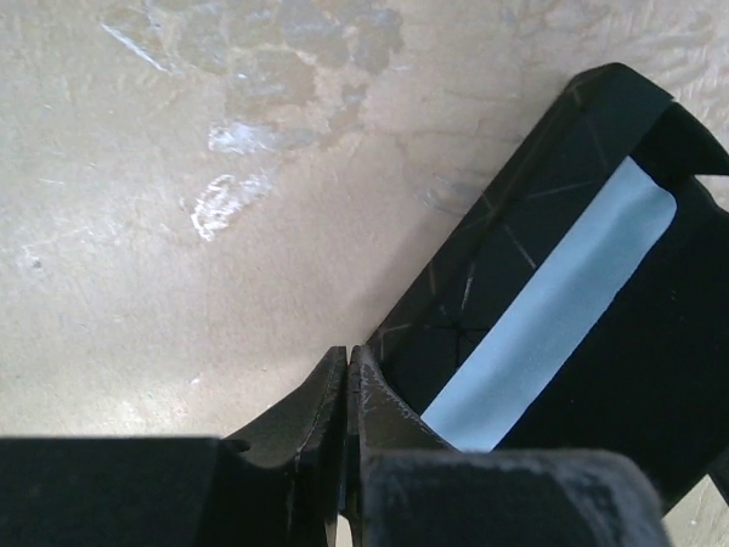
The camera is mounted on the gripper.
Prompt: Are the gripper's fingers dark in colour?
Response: Yes, they are

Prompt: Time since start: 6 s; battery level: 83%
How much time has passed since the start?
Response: 6 s

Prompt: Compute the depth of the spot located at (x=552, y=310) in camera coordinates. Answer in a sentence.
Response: The z-distance from the camera to the spot located at (x=552, y=310) is 0.171 m.

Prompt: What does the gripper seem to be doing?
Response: Reaching for or gripping a black object

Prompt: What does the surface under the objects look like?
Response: A beige, worn surface with pale marks

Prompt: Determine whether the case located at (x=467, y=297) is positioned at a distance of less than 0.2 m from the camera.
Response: yes

